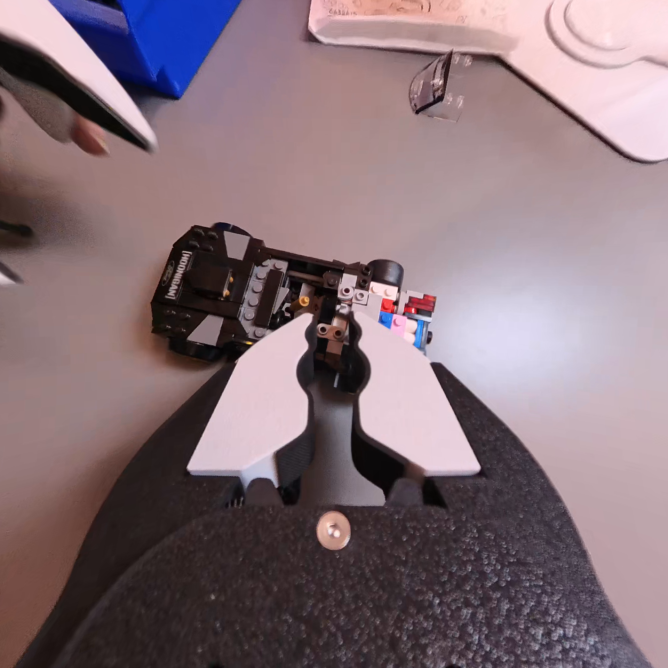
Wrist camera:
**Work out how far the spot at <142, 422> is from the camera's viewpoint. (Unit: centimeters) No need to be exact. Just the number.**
16

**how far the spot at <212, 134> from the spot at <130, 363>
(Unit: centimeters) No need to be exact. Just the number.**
17

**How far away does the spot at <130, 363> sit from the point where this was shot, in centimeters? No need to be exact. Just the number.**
17

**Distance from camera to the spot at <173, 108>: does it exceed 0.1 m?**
Yes

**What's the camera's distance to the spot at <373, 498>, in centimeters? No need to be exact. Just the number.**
16

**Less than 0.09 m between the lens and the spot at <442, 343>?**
No

